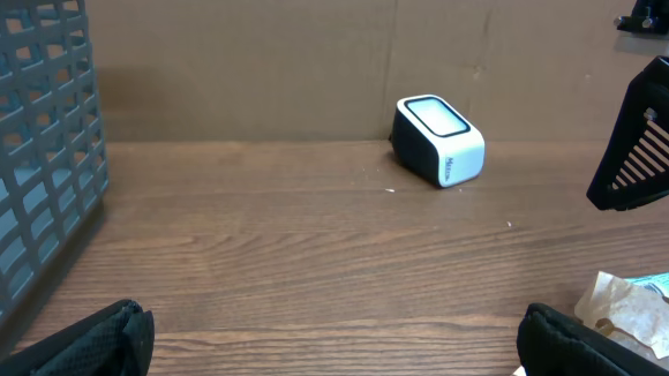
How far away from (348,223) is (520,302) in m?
0.184

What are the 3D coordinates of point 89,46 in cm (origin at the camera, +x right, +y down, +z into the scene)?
(-21.9, -12.6, 32.7)

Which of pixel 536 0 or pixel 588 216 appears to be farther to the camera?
pixel 536 0

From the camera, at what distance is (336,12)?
20.99 inches

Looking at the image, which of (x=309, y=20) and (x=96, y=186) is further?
(x=309, y=20)

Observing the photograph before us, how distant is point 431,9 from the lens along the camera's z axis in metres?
0.543

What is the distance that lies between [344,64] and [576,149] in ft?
1.366

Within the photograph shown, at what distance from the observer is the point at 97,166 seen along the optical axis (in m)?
0.363

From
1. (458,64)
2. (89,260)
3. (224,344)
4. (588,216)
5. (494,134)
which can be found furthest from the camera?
(494,134)

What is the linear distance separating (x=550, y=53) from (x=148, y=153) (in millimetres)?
638

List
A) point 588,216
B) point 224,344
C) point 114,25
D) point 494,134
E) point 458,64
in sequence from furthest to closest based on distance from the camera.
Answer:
point 494,134 → point 458,64 → point 114,25 → point 588,216 → point 224,344

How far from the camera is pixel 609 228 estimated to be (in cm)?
43.5

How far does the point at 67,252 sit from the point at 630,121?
45.0 cm

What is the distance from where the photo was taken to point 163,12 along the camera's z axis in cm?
51.3

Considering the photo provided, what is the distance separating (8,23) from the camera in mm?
246

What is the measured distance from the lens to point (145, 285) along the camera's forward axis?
32.4 centimetres

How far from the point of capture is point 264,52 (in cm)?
55.1

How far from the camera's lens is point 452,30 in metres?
0.561

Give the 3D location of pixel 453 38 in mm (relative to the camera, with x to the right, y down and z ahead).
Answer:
(179, -224, 567)

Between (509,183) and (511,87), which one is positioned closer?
(509,183)

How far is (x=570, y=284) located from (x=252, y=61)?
487mm

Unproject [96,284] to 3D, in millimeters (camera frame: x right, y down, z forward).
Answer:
(-210, 85, 322)

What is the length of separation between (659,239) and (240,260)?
457 millimetres
